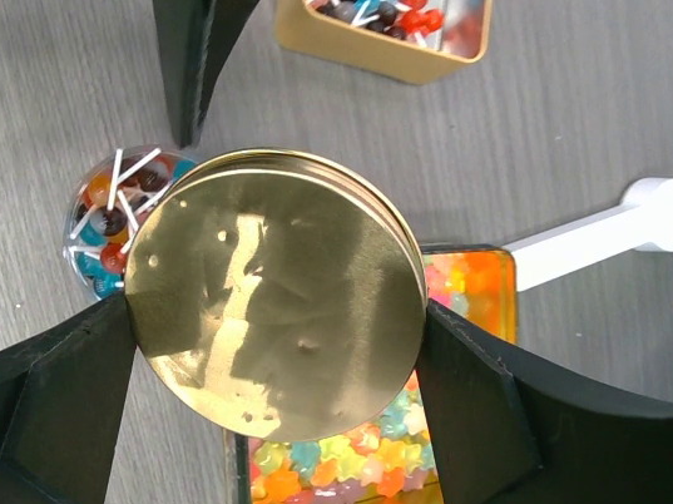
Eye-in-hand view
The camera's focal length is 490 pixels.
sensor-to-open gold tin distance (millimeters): 290
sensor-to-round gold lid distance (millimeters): 125
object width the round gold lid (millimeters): 78
